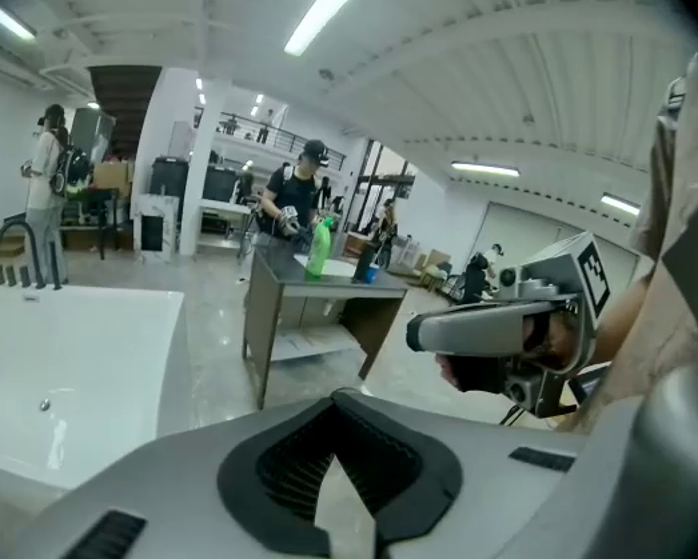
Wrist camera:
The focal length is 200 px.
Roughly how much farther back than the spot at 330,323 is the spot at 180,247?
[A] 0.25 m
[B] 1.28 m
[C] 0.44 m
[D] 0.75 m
[D]
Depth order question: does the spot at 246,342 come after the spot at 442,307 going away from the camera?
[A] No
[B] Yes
[A]
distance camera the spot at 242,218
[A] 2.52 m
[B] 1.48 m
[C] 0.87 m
[A]
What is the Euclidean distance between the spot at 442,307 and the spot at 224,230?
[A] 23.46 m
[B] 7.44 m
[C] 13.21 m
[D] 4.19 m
[D]
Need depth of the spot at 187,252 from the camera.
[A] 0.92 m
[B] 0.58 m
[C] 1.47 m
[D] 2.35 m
[D]
